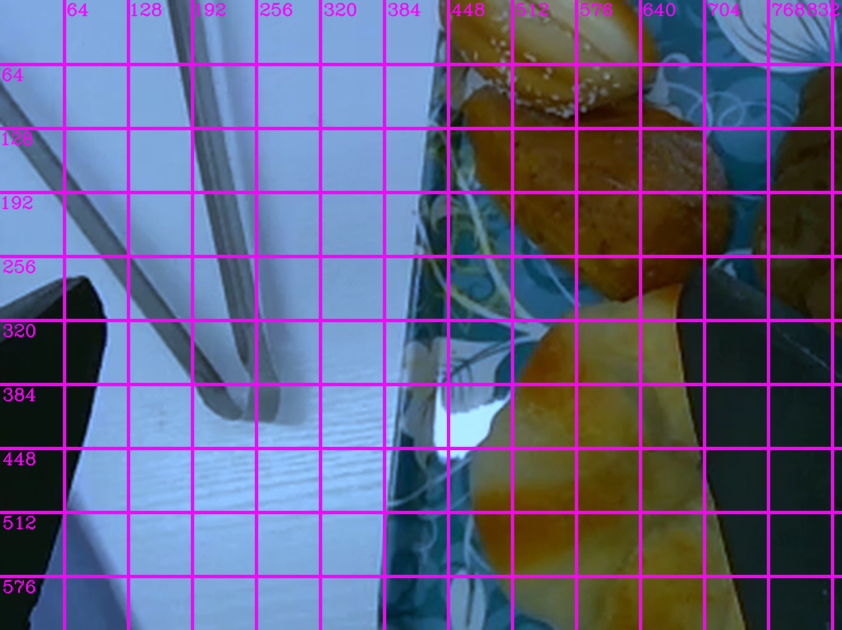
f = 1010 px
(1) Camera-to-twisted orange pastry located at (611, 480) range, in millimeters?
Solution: approx. 259 mm
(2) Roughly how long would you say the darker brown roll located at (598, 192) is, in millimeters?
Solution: approx. 79 mm
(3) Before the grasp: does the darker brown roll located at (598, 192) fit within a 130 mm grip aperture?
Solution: yes
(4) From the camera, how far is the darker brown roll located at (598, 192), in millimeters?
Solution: approx. 305 mm
